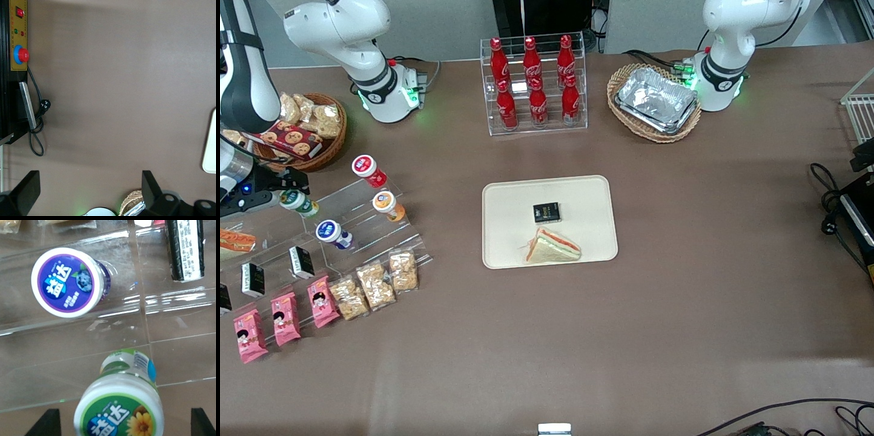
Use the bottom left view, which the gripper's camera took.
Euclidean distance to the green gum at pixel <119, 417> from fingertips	0.02 metres.
